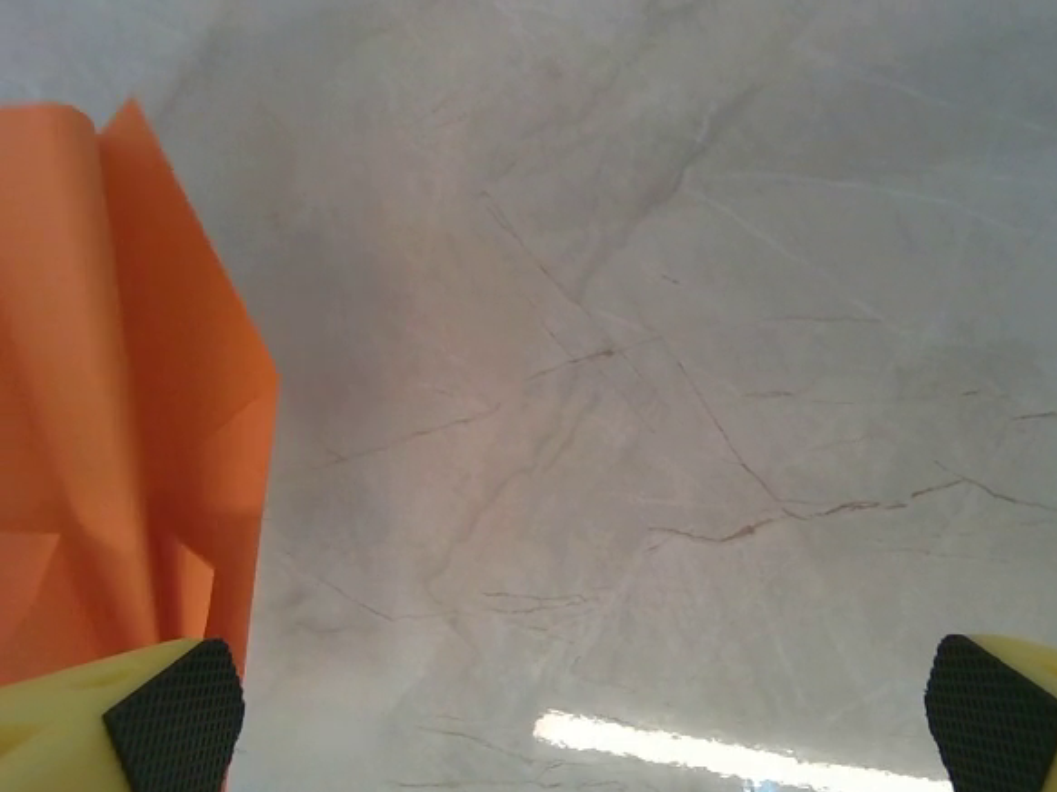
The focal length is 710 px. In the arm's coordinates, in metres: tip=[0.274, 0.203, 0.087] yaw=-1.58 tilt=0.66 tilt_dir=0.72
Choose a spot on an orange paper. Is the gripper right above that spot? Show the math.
Orange paper: at (98, 428)
Going straight down, the gripper lands at: (742, 561)
Gap right in the picture ≈ -0.120 m
Gap up in the picture ≈ 0.032 m
Picture right, in the arm's axes = (cos(yaw), sin(yaw)) = (cos(-1.58), sin(-1.58)) = (-0.009, -1.000)
Picture up, in the arm's axes = (-sin(yaw), cos(yaw)) = (1.000, -0.009)
Move = gap right × picture right + gap up × picture up = -0.120 × (-0.009, -1.000) + 0.032 × (1.000, -0.009) = (0.033, 0.120) m
New position = tip + move = (0.274, 0.203) + (0.033, 0.120) = (0.307, 0.323) m
Length of the move = √(0.033² + 0.120²) = 0.124 m
Lined up (within 0.02 m)? 0.124 ≥ 0.02, so no
